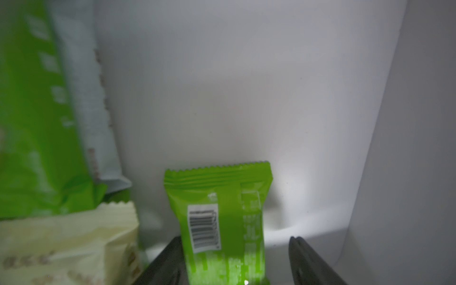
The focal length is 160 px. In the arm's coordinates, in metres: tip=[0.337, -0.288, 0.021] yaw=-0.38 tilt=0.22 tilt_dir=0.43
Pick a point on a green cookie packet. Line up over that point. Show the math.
Green cookie packet: pixel (217, 197)
Where the gripper would land: (231, 238)
Error right in the image ≈ -0.008 m
Error up in the image ≈ 0.034 m
Image right, in the arm's axes = (cos(yaw), sin(yaw)) = (cos(-0.38), sin(-0.38)) = (0.929, -0.371)
Image up, in the arm's axes = (-sin(yaw), cos(yaw)) = (0.371, 0.929)
Move = error right × image right + error up × image up = -0.008 × (0.929, -0.371) + 0.034 × (0.371, 0.929) = (0.005, 0.035) m
Goal = tip + move = (0.337, -0.288) + (0.005, 0.035) = (0.342, -0.253) m
Distance to move = √(0.005² + 0.035²) = 0.035 m
Lined up before the move (within 0.02 m)? 0.035 ≥ 0.02, so no
